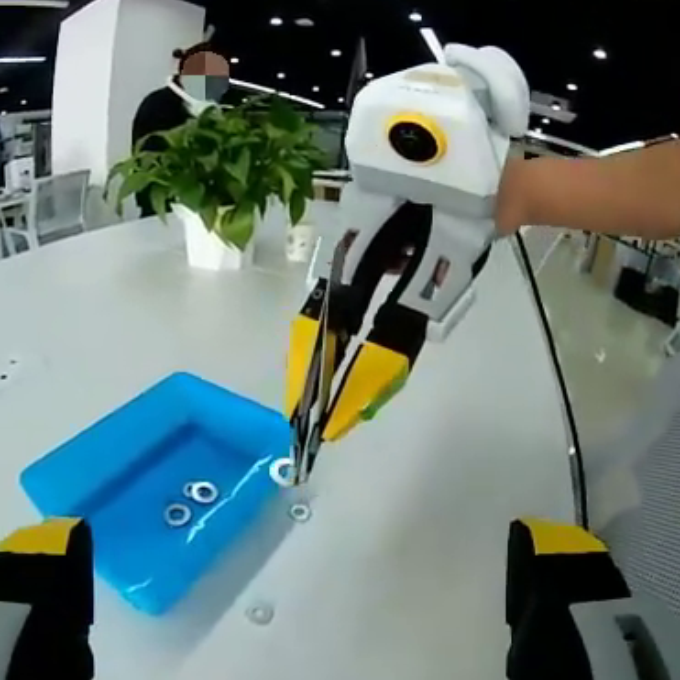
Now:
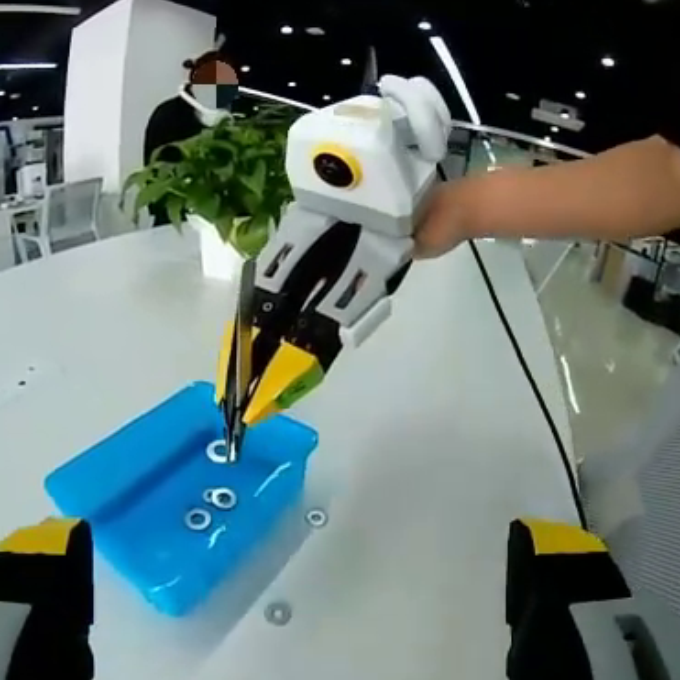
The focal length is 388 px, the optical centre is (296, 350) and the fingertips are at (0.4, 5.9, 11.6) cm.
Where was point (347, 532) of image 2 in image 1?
[336, 528]
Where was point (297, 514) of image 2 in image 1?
[280, 508]
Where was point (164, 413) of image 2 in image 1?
[142, 405]
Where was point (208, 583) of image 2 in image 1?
[187, 581]
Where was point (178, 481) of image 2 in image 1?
[157, 475]
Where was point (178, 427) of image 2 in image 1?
[158, 421]
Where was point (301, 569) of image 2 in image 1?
[284, 565]
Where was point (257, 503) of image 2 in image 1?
[238, 497]
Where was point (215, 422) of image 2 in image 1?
[196, 415]
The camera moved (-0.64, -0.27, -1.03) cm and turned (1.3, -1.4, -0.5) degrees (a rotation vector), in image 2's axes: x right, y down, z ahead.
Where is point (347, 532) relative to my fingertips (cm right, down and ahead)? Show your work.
Match in image 1: (336, 528)
Lens distortion: too large to triangulate
Estimated depth ≈ 25.9 cm
Right of the camera ≈ 3.7 cm
Down from the camera ≈ 13.3 cm
Offset = (right, down, depth) - fingertips = (3.7, 13.3, 25.9) - (0.4, 5.9, 11.6) = (3.3, 7.4, 14.3) cm
If I closed now, would that point be between the fingertips? no
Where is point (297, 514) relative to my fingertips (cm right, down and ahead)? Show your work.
Match in image 1: (280, 508)
Lens distortion: small
Without the rotation = (280, 508) rotated by (-1.3, 1.4, 0.5) degrees = (288, 518)
Parallax in x = 288 - 297 = -9 px, too small to triangulate
Estimated depth ≈ 27.3 cm
Right of the camera ≈ 0.1 cm
Down from the camera ≈ 12.3 cm
Offset = (right, down, depth) - fingertips = (0.1, 12.3, 27.3) - (0.4, 5.9, 11.6) = (-0.3, 6.4, 15.7) cm
If I closed now, would that point be between the fingertips? no
